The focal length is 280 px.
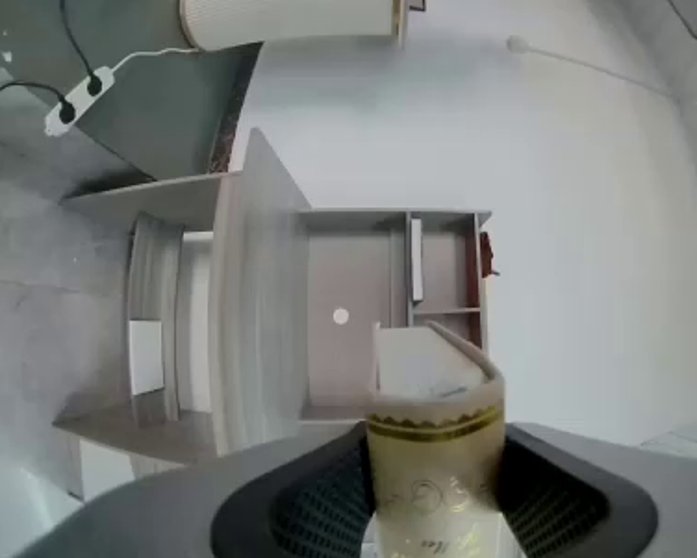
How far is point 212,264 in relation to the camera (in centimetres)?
57.9

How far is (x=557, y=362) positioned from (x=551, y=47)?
1.735 meters

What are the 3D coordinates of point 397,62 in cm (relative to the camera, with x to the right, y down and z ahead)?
(16.6, -101.5, 112.5)

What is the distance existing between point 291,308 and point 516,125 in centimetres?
118.2

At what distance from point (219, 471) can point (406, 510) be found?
0.064 metres

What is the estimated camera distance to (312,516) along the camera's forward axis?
70mm

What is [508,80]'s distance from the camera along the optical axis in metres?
1.043

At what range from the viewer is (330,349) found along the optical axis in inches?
37.81

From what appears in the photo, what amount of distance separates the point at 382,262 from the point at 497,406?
0.905 m

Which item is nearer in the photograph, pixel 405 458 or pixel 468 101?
pixel 405 458

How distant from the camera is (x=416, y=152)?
1037 mm

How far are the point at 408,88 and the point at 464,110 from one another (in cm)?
26.5

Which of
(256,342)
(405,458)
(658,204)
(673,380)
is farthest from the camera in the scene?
(658,204)

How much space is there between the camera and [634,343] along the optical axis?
2.522 ft

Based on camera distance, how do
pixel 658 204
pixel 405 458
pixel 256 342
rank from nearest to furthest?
pixel 405 458 < pixel 256 342 < pixel 658 204

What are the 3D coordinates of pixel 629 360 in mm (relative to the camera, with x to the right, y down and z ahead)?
(1158, 354, 764)

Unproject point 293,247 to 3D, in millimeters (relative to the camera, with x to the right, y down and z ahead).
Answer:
(-166, -95, 875)

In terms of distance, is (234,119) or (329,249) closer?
(329,249)

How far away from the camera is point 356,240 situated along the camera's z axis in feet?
3.288

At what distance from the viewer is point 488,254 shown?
794 millimetres

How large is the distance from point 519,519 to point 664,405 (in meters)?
1.583

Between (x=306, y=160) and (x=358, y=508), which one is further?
(x=306, y=160)

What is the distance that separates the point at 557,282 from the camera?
875mm
